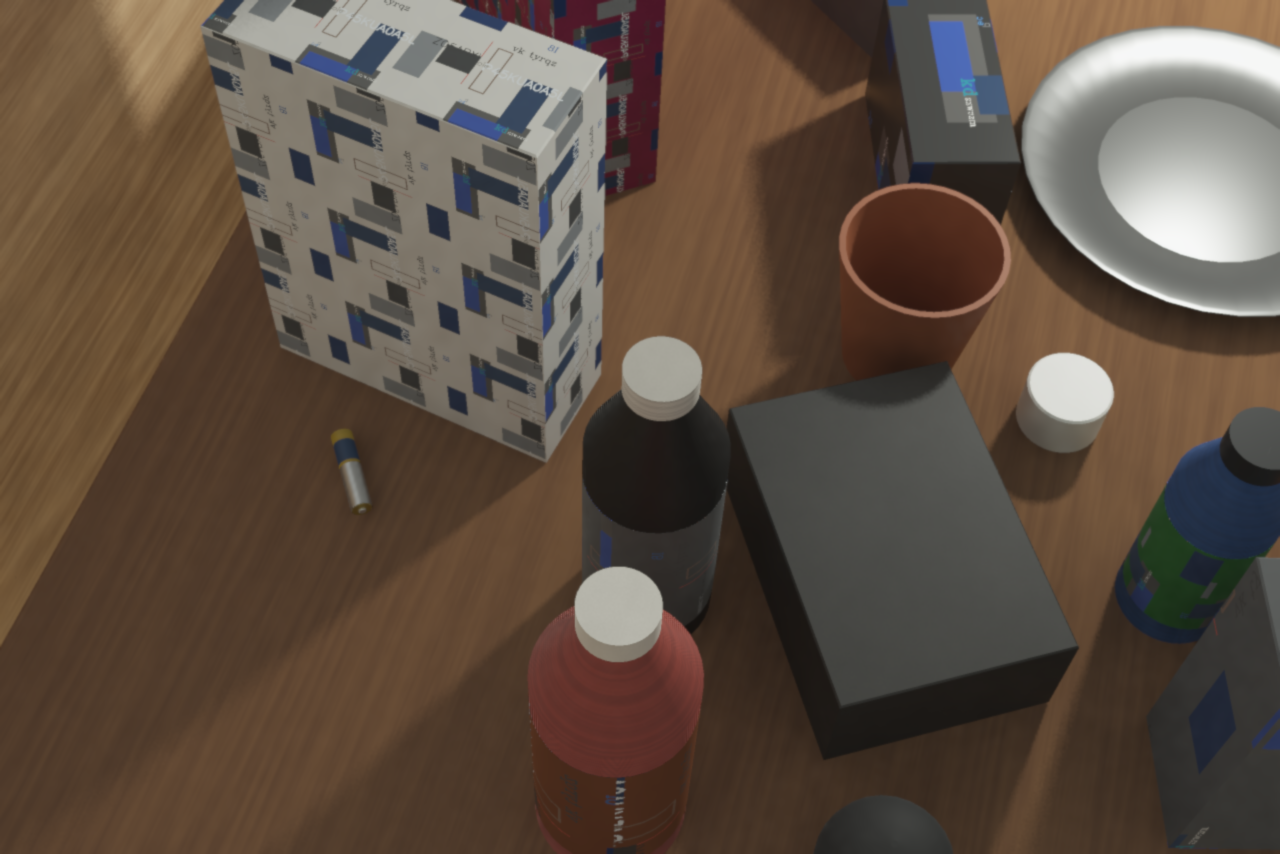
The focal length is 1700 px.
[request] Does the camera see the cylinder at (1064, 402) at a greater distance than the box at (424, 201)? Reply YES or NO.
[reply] YES
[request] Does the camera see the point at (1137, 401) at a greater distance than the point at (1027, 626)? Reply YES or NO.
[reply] YES
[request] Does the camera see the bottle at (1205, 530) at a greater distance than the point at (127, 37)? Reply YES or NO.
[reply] NO
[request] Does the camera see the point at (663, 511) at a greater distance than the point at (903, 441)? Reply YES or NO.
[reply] NO
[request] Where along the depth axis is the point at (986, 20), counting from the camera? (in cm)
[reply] About 89.2 cm
